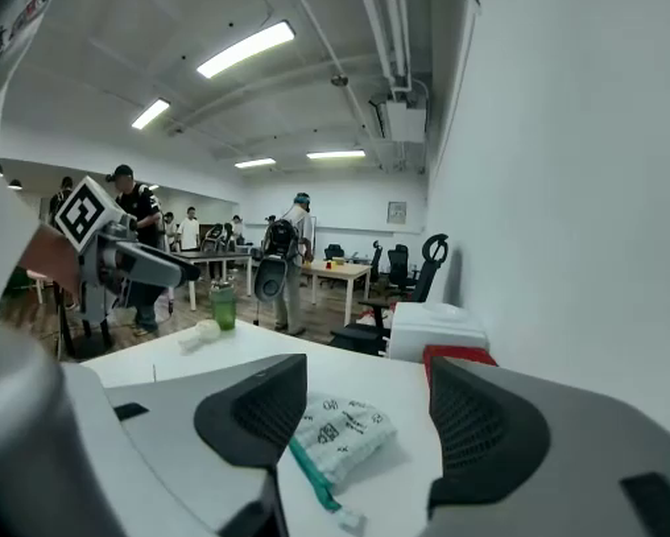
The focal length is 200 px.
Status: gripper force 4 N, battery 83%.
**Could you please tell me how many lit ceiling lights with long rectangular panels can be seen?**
There are four lit ceiling lights.

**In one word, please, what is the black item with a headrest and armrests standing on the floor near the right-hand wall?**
Chair

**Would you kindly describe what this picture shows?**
A gripper's two dark-padded fingers reach over a white table holding a patterned white pouch with teal trim, while several people stand among desks and chairs in a large white room behind it.

**the depth at the spot at pixel column 315, row 114 (feet)? Roughly is fine. Leave out the unit.**
11

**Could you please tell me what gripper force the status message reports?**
It reports 4 N.

